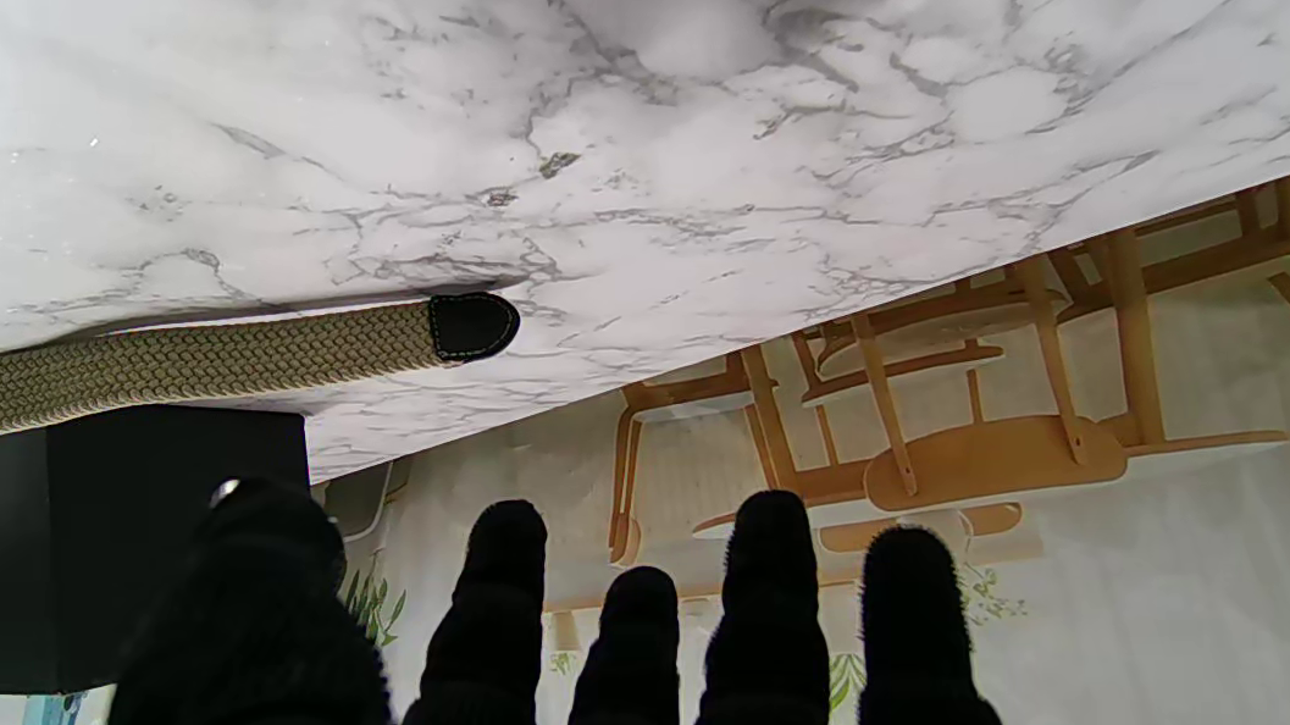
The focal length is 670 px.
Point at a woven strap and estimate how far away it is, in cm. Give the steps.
Position in the image: (7, 392)
Endpoints: (170, 329), (179, 399)
Span in the image = √((179 - 170)² + (399 - 329)²) = 71 px
Physical span ≈ 2.8 cm
Depth = focal length × physical span / span in the image = 670 × 2.8 / 71 = 26.4 cm
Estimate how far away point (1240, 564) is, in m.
0.440
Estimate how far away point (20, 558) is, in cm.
34.3
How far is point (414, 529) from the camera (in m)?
0.802
